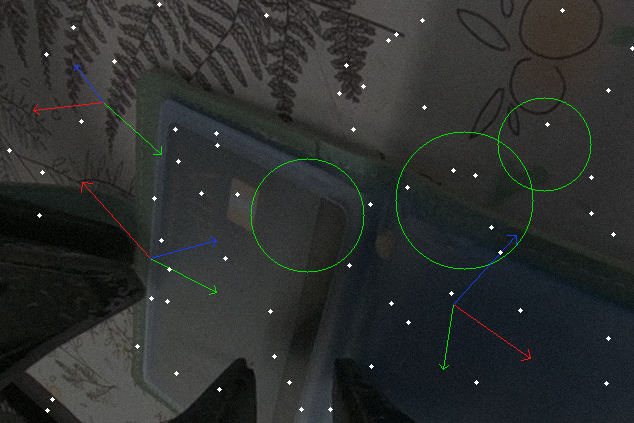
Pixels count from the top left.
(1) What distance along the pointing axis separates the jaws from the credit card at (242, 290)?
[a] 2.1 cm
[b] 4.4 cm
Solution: [a] 2.1 cm
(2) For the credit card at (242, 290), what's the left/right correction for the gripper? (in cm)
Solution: 1.3 cm to the left.
